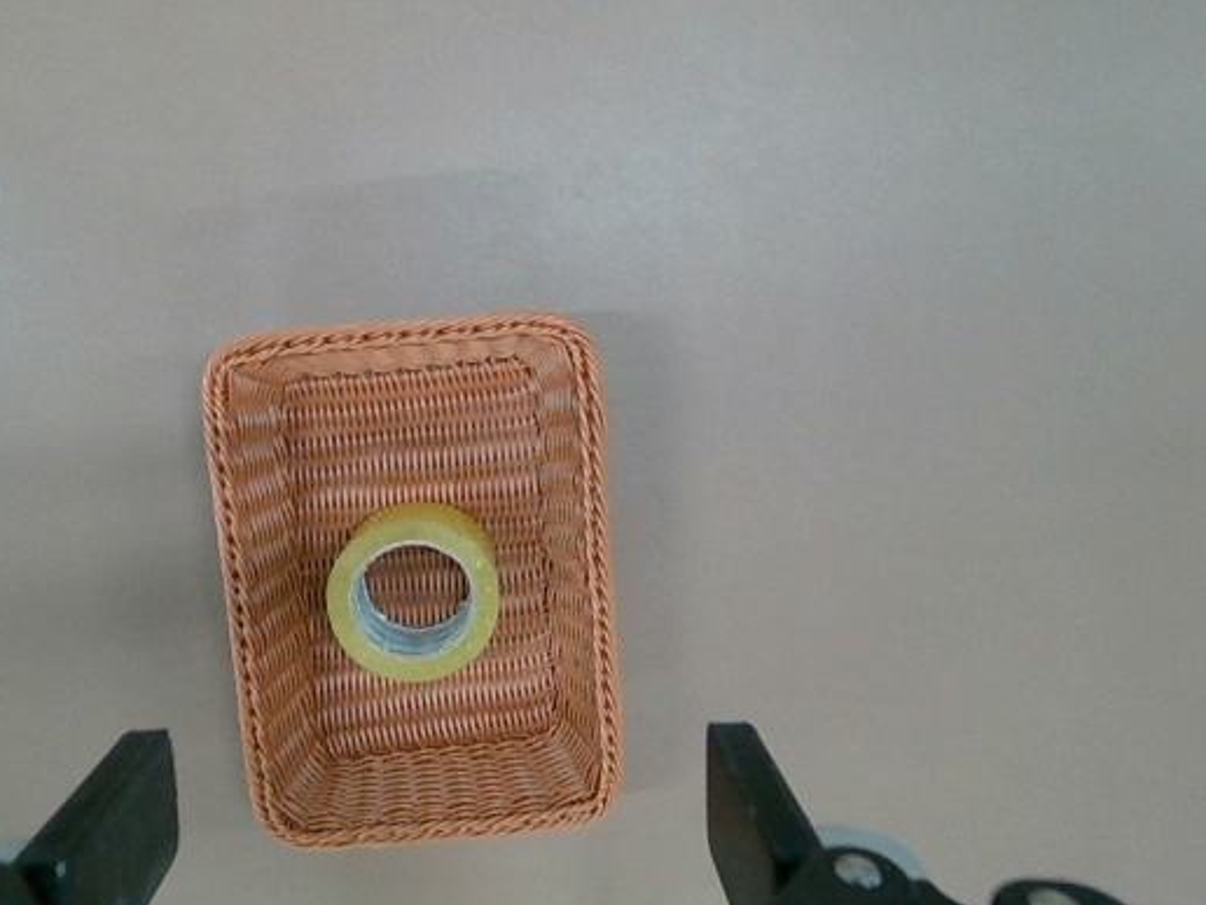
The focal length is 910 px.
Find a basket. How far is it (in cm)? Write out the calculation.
Position in the image: (403, 333)
Opposite edges: (396, 325), (440, 838)
Span in pixels = √((440 - 396)² + (838 - 325)²) = 515 px
Actual span ≈ 34.2 cm
Distance = focal length × actual span / span in pixels = 910 × 34.2 / 515 = 60.4 cm
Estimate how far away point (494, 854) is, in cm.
66.3
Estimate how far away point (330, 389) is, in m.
0.614
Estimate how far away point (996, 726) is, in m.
0.654
